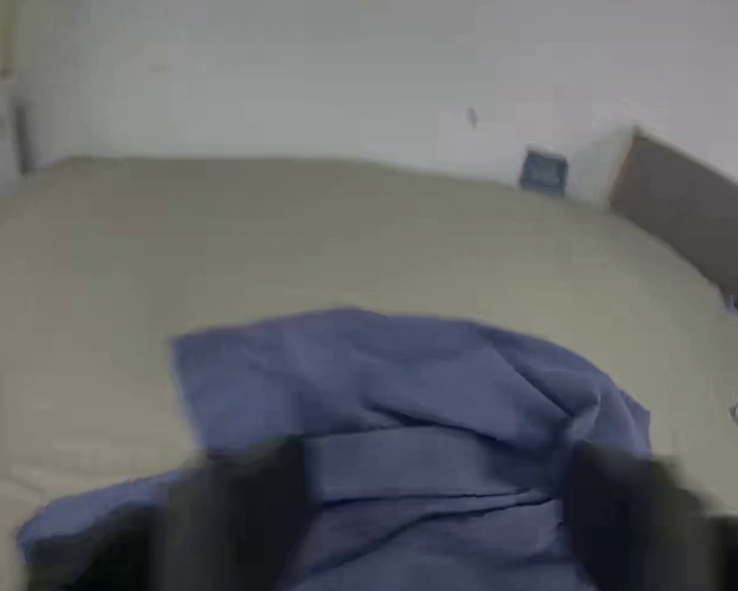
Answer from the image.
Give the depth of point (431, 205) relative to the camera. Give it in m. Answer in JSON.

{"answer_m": 0.734}

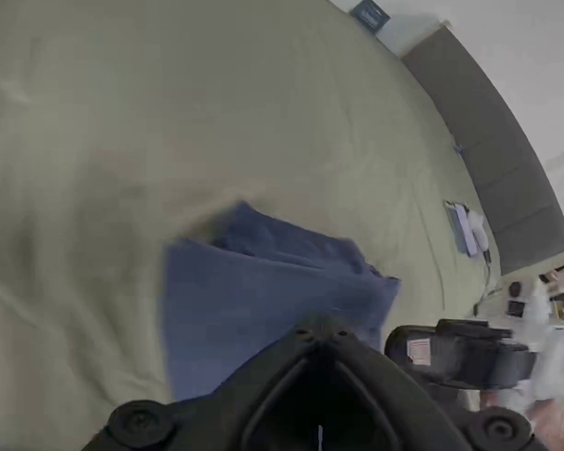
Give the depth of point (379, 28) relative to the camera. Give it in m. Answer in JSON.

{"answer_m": 0.944}

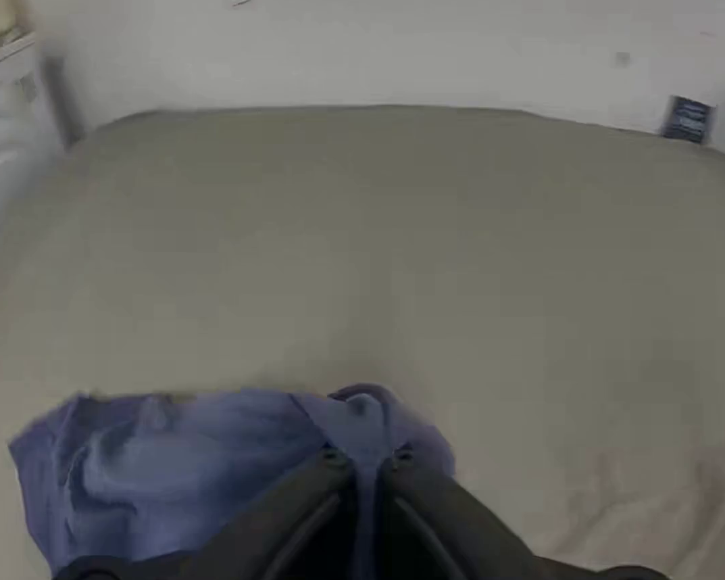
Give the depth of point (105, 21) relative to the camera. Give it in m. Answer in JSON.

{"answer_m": 0.725}

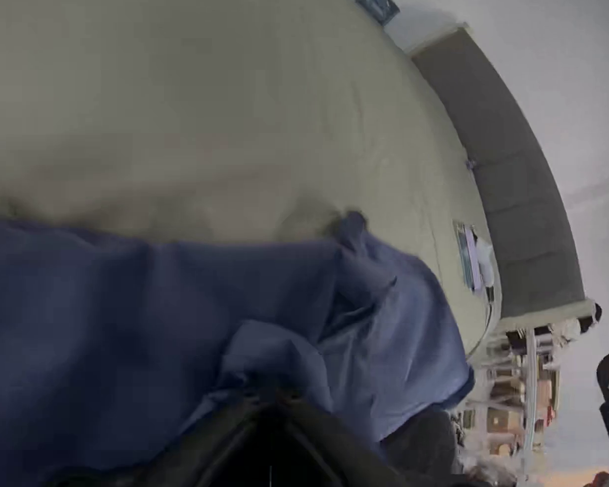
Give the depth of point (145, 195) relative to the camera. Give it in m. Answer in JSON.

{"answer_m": 0.114}

